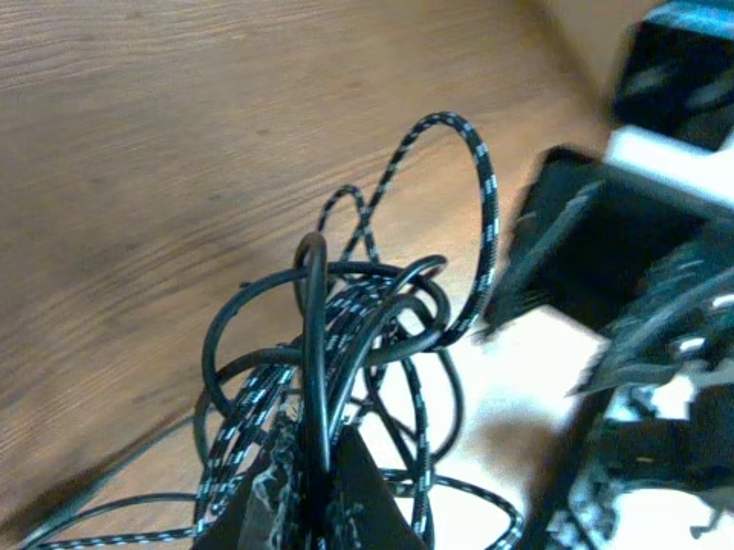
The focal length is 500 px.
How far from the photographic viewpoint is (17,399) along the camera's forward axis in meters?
0.242

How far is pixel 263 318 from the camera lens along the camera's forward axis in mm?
347

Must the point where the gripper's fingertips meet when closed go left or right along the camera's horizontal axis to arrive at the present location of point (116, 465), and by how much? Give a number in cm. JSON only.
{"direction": "left", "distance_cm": 12.9}

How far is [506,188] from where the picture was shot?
597mm

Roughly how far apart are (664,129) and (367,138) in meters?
0.314

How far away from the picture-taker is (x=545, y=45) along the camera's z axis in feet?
2.632

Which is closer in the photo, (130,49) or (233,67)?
(130,49)

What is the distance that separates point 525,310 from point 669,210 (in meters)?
0.063

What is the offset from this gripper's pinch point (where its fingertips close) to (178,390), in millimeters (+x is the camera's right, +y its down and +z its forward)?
(-107, 37, 200)

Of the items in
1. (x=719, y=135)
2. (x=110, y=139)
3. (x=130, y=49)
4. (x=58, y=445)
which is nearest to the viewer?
(x=719, y=135)

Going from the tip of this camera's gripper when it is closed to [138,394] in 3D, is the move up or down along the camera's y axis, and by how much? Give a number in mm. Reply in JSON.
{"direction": "down", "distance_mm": 37}

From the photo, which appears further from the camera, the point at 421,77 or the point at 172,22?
the point at 421,77

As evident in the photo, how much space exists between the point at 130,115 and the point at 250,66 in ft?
0.404

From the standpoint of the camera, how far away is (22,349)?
9.85 inches

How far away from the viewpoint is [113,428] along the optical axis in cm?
26.6

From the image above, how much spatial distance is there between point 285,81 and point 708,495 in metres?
0.492

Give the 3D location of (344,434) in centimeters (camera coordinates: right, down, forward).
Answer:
(-0.4, 2.8, 8.7)

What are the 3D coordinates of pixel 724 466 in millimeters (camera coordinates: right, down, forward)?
(272, 147, 400)

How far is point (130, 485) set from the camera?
0.862 feet

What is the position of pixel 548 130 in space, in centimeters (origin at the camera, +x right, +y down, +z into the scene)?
(25.0, -20.1, 71.2)

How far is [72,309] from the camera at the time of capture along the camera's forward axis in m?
0.272

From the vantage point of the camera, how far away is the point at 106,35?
0.339 m

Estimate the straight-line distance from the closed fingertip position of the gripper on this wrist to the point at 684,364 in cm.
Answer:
16.4

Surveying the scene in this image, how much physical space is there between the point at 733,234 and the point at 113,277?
0.988 feet

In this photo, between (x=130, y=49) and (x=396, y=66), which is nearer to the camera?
(x=130, y=49)

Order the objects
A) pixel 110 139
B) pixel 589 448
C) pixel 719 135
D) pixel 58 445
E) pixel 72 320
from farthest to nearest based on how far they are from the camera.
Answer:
pixel 589 448 > pixel 110 139 > pixel 72 320 > pixel 58 445 > pixel 719 135

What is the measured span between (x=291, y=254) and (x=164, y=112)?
0.139 m
